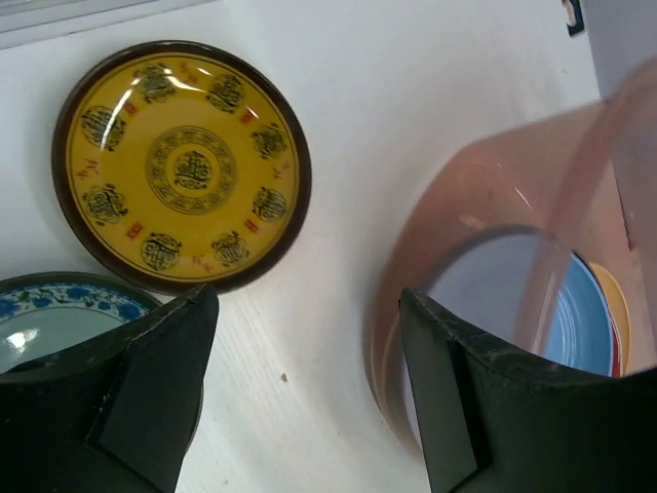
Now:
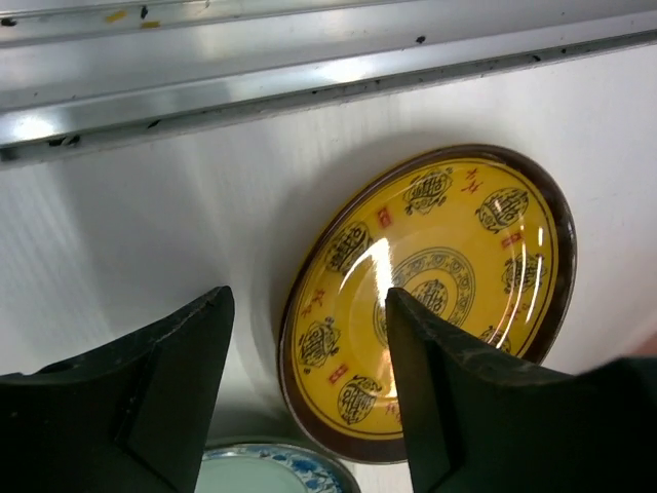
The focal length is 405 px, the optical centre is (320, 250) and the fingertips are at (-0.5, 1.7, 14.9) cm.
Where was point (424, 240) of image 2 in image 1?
[171, 122]
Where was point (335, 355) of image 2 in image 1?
[126, 215]
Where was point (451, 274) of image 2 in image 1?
[205, 146]
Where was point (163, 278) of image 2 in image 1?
out of view
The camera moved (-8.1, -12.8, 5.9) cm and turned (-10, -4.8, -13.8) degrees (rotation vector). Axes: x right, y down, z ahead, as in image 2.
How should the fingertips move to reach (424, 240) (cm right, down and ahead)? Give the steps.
Match in image 1: (171, 122)
Lens distortion: small
With the camera's turn undone = (171, 122) rotated by (10, 4.8, 13.8) degrees = (243, 13)
Parallax in y = 13 − 240 = -227 px
Pixels from centre = 13 − 250 = -237 px
Depth = (focal length × move down − pixels from centre × move ahead) / parallax = (405 × (-12.8) − (-237) × 5.9) / (-227) = (-5184 − (-1398.3)) / (-227) = -3785.7 / (-227) = 16.7 cm
Right of the camera = (x − centre x) × depth / focal length = (424 − 320) × 16.7 / 405 = 4.3 cm
Down from the camera = (y − centre y) × depth / focal length = (240 − 250) × 16.7 / 405 = -0.4 cm
From the fingertips = (right, down, depth) − fingertips = (4.3, -0.4, 16.7) − (-0.5, 1.7, 14.9) = (4.8, -2.1, 1.8) cm
If I closed now, would that point be between the fingertips? no
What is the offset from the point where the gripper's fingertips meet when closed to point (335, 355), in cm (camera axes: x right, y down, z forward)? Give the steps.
Match in image 1: (126, 215)
Lens distortion: small
With the camera's turn undone = (126, 215) rotated by (10, 4.8, 13.8) degrees = (181, 103)
Parallax in y = 103 − 355 = -252 px
Pixels from centre = 103 − 250 = -147 px
Depth = (focal length × move down − pixels from centre × move ahead) / parallax = (405 × (-12.8) − (-147) × 5.9) / (-252) = (-5184 − (-867.3)) / (-252) = -4316.7 / (-252) = 17.1 cm
Right of the camera = (x − centre x) × depth / focal length = (335 − 320) × 17.1 / 405 = 0.6 cm
Down from the camera = (y − centre y) × depth / focal length = (355 − 250) × 17.1 / 405 = 4.4 cm
From the fingertips = (right, down, depth) − fingertips = (0.6, 4.4, 17.1) − (-0.5, 1.7, 14.9) = (1.1, 2.7, 2.2) cm
If I closed now, would that point be between the fingertips? no
